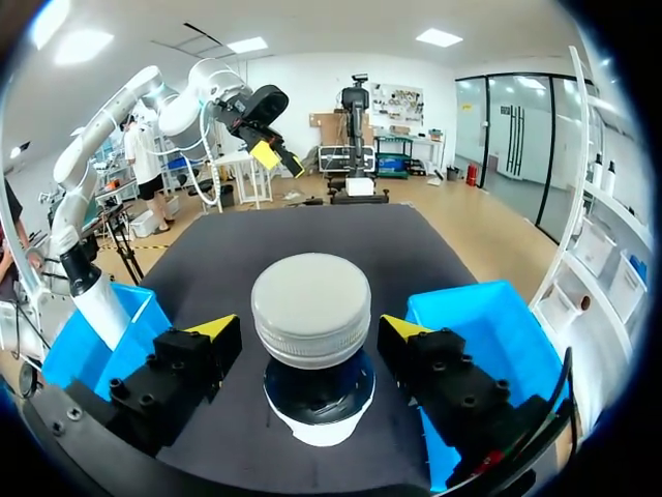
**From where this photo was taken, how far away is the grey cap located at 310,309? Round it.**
6 centimetres

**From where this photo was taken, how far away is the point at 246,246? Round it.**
47 centimetres

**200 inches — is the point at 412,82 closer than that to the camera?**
yes

